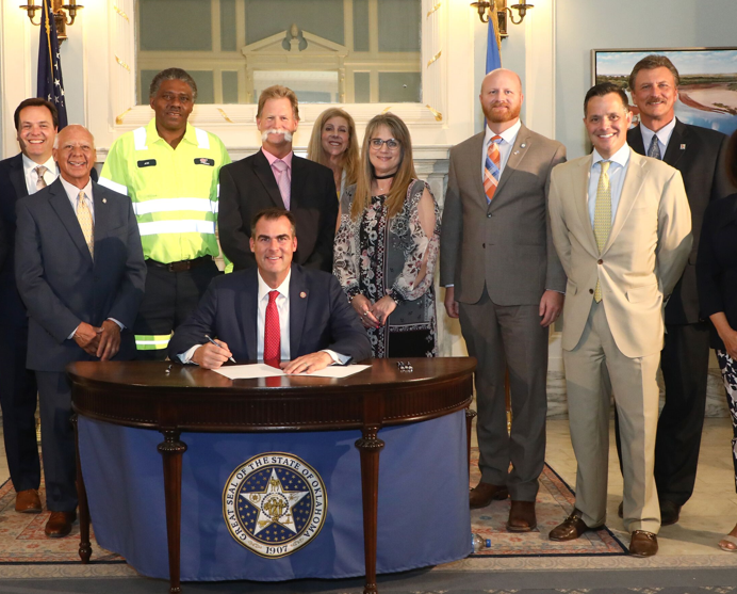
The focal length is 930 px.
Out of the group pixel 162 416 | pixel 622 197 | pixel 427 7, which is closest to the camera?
pixel 162 416

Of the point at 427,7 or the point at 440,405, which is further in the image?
the point at 427,7

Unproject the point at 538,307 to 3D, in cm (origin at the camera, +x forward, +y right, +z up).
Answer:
(381, 69, -4)

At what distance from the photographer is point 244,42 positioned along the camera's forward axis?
6.09 metres

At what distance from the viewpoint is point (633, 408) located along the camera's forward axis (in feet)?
11.6

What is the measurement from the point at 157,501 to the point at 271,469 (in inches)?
15.4

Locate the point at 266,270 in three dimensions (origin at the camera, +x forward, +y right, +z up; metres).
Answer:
(3.27, -0.36, 0.09)

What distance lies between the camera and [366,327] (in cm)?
389

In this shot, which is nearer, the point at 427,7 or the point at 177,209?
the point at 177,209

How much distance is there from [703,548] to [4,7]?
4.94 m

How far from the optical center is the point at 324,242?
4.04 metres

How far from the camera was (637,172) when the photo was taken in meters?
3.47

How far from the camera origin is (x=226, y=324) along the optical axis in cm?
330

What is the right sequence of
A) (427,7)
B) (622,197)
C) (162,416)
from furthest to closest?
(427,7), (622,197), (162,416)

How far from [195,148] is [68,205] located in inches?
25.3

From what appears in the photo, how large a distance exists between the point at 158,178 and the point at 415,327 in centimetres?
129

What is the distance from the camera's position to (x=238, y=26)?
6.08m

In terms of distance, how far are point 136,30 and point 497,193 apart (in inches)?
129

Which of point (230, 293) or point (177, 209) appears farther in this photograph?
point (177, 209)

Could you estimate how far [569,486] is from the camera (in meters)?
4.45

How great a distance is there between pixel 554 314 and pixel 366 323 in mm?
762

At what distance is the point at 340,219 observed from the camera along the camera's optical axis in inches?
158

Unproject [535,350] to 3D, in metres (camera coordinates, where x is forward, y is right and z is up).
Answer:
(3.80, 0.68, -0.22)
